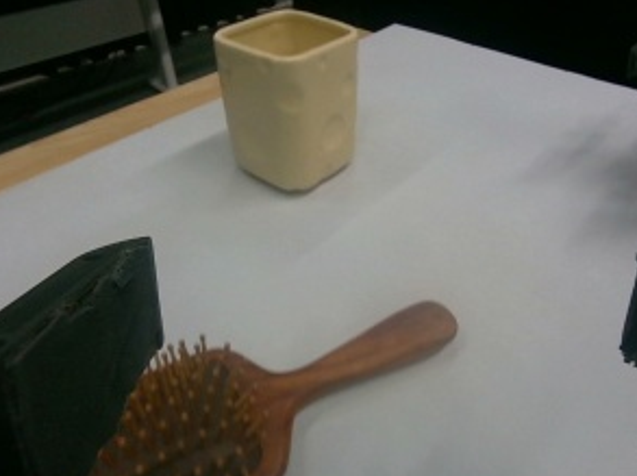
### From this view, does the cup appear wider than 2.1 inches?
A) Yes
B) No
A) Yes

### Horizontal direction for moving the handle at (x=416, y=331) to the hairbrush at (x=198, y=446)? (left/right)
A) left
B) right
A) left

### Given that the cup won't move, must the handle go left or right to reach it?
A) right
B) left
B) left

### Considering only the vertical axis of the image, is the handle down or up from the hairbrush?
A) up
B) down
A) up

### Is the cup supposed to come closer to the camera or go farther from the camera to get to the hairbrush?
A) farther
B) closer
B) closer

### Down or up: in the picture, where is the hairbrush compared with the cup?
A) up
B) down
B) down

